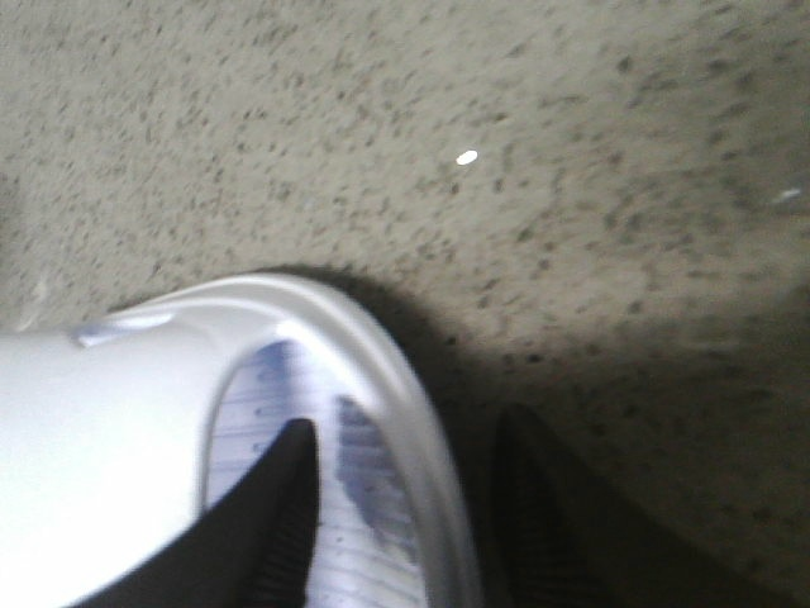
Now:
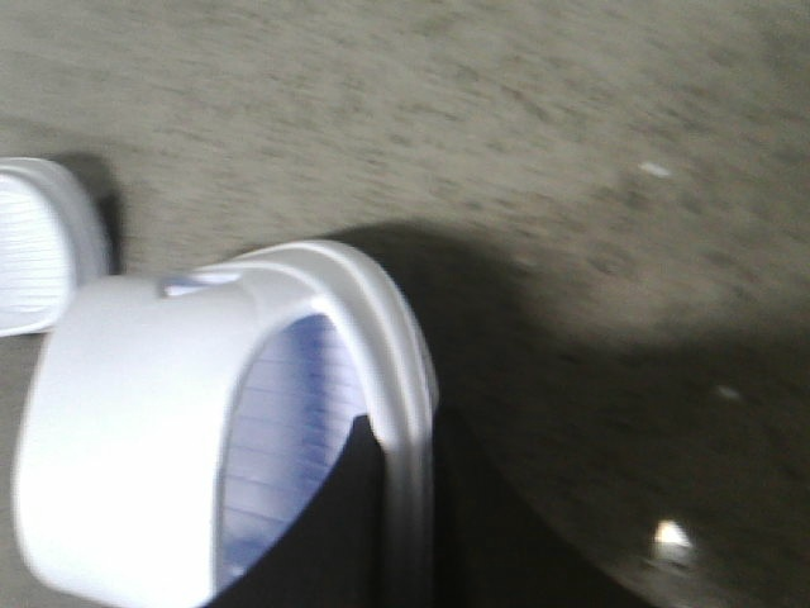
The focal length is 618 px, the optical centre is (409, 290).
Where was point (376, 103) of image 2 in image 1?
[222, 118]
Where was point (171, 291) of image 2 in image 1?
moved
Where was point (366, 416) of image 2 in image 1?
moved
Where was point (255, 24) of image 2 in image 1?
[100, 48]
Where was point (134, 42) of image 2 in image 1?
out of view
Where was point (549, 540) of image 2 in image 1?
on the gripper
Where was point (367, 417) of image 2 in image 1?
moved
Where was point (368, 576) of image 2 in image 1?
on the gripper
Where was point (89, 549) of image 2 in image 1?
out of view
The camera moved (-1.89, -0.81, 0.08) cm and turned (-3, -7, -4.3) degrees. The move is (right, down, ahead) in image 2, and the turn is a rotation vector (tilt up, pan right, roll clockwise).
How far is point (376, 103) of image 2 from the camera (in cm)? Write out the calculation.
Same point in image 1: (222, 118)
Lens distortion: small
Without the rotation = (222, 118) rotated by (3, 7, 4.3) degrees = (314, 77)
Disparity in x = 314 − 376 = -62 px
Pixels from centre = 314 − 409 = -95 px
Depth = (focal length × move right − pixels from centre × move ahead) ÷ disparity = (618 × (-1.89) − (-95) × 0.08) ÷ (-62) = (-1168.02 − (-7.6)) ÷ (-62) = -1160.42 ÷ (-62) = 18.7 cm
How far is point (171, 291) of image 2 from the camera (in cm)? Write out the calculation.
Same point in image 1: it moved, so can't triangulate
Depth ≈ 14.6 cm
